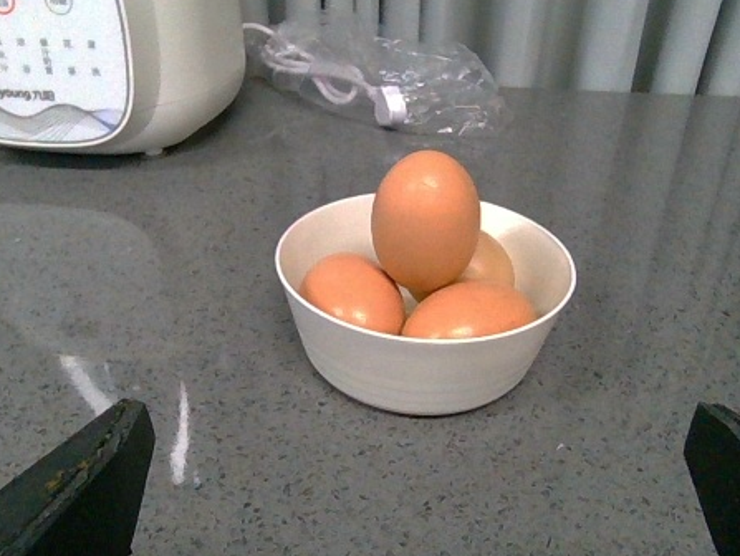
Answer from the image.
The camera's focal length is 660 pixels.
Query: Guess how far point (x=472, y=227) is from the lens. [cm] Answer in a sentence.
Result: From where the picture was taken, point (x=472, y=227) is about 25.5 cm away.
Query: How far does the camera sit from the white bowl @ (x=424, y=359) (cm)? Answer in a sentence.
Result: The depth of the white bowl @ (x=424, y=359) is 22.4 cm.
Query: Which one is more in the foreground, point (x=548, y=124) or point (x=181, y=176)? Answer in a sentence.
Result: Out of point (x=548, y=124) and point (x=181, y=176), closest to the camera is point (x=181, y=176).
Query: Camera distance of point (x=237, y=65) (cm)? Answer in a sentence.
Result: The camera depth at point (x=237, y=65) is 53.3 cm.
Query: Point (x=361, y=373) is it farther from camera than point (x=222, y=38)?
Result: no
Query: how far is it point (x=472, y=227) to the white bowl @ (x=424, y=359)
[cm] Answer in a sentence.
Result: The estimated distance from the white bowl @ (x=424, y=359) to point (x=472, y=227) is 6.0 cm.
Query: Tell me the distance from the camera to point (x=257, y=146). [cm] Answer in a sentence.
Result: The estimated depth of point (x=257, y=146) from the camera is 51.1 cm.
